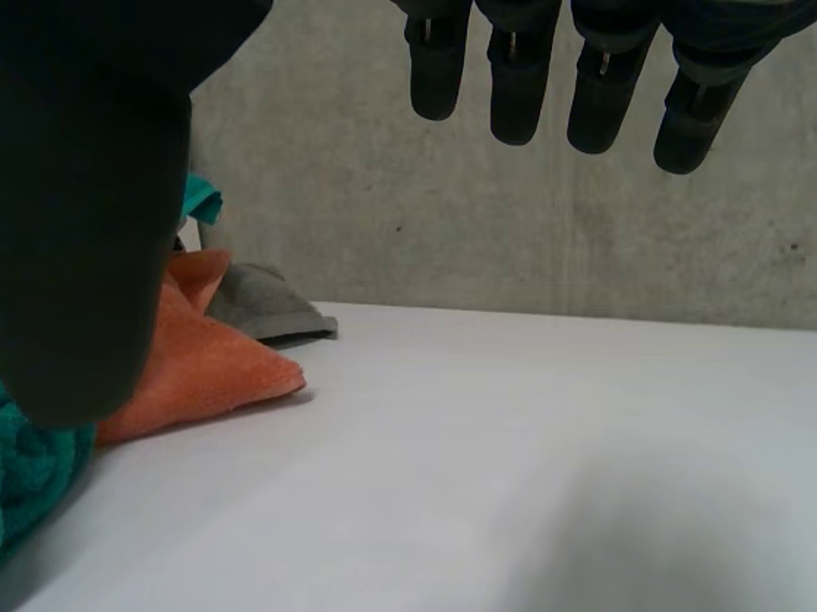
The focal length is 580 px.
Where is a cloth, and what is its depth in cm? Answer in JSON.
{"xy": [256, 300], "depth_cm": 58.3}
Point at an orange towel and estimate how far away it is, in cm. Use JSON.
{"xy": [204, 372], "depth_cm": 40.3}
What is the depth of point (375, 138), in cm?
70.5
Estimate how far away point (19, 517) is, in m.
0.268
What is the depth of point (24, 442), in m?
0.278
